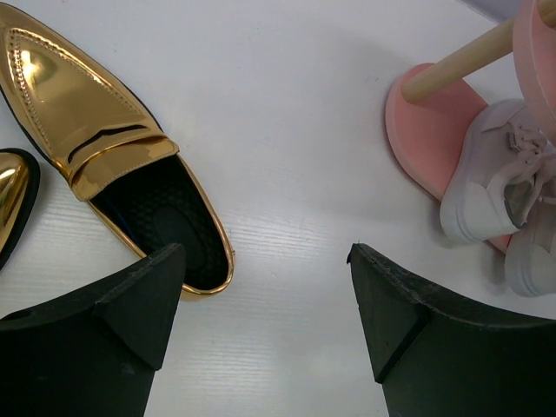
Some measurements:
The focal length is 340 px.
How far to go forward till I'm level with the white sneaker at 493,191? 18.4 centimetres
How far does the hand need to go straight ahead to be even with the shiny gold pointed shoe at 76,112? 14.4 centimetres
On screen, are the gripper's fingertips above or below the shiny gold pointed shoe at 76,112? below
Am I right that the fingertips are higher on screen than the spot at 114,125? no
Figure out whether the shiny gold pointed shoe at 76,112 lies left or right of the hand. left
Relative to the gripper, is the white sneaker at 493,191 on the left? no
